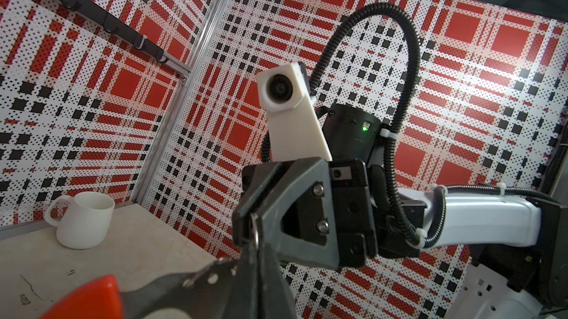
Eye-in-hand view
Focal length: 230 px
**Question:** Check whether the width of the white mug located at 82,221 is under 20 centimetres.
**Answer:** Yes.

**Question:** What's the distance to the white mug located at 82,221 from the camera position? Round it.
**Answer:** ~48 centimetres.

